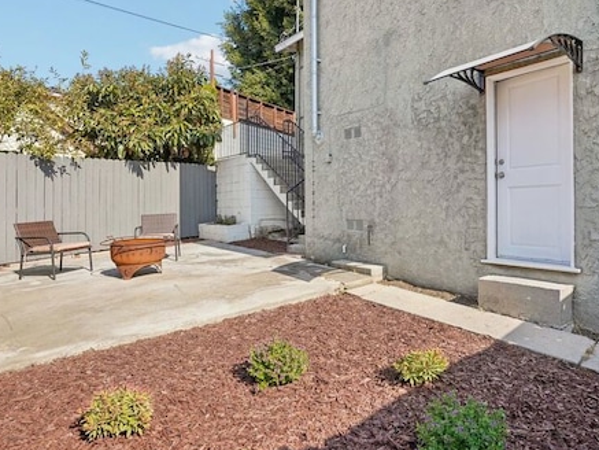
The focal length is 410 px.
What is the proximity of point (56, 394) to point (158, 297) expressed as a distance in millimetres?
2243

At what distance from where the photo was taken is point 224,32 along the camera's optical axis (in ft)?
72.8

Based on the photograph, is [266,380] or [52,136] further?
[52,136]

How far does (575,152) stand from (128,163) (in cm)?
928

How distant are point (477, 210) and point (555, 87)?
1.48 meters

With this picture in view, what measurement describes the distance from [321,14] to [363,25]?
1150 mm

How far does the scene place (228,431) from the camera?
7.72ft

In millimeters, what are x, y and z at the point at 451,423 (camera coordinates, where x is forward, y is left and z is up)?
(1850, -699, -905)

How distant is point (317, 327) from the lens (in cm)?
397

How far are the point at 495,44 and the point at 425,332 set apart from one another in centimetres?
311

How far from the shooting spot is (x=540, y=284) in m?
3.73

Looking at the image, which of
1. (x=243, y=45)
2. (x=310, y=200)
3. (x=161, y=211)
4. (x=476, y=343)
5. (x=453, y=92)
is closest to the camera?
(x=476, y=343)

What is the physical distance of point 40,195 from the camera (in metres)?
8.92

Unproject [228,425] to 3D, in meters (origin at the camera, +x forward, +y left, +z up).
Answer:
(2.41, 0.38, -1.11)

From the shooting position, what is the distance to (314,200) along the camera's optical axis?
7051mm

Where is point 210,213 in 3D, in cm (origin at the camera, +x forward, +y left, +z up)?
(1185, 239, 34)

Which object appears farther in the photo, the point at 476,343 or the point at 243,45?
the point at 243,45

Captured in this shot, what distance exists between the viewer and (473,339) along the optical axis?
3.42 meters

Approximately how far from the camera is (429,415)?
6.51 feet

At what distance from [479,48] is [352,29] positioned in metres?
2.35

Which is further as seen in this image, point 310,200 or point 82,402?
point 310,200

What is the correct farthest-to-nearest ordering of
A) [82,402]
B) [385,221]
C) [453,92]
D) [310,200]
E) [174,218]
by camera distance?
[174,218] → [310,200] → [385,221] → [453,92] → [82,402]

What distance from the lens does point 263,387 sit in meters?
2.79
